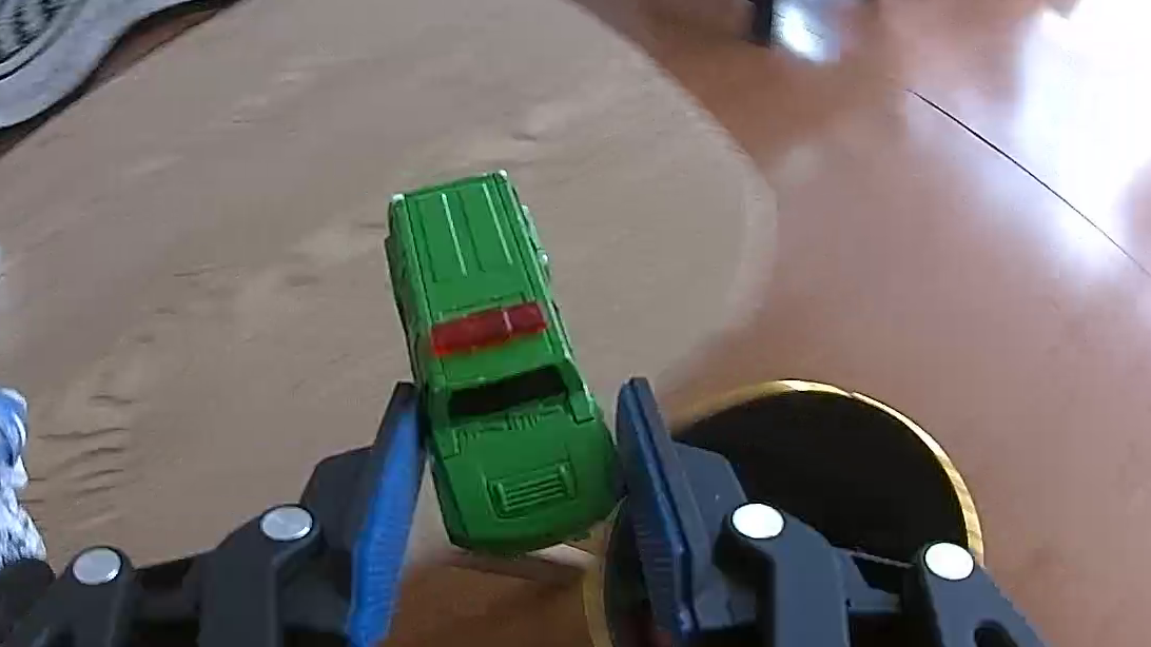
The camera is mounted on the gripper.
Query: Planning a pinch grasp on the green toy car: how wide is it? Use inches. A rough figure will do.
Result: 1
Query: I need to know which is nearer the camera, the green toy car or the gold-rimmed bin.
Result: green toy car
